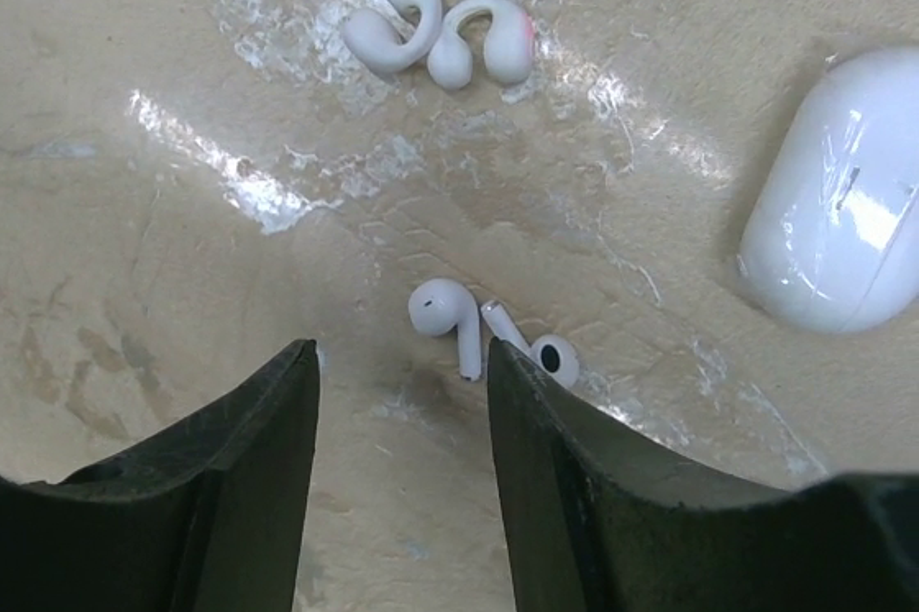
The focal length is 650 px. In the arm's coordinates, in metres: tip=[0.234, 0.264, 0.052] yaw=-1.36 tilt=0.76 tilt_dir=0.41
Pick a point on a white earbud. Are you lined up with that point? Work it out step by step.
White earbud: at (443, 306)
Spot straight below the gripper: (426, 321)
Gap right in the image ≈ 0.005 m
Gap up in the image ≈ 0.005 m
Image right, in the arm's axes = (cos(yaw), sin(yaw)) = (cos(-1.36), sin(-1.36)) = (0.209, -0.978)
Image up, in the arm's axes = (-sin(yaw), cos(yaw)) = (0.978, 0.209)
Move = gap right × image right + gap up × image up = 0.005 × (0.209, -0.978) + 0.005 × (0.978, 0.209) = (0.006, -0.004) m
New position = tip + move = (0.234, 0.264) + (0.006, -0.004) = (0.240, 0.260) m
Distance to move = √(0.006² + (-0.004)²) = 0.007 m
Lined up (within 0.02 m)? 0.007 < 0.02, so yes
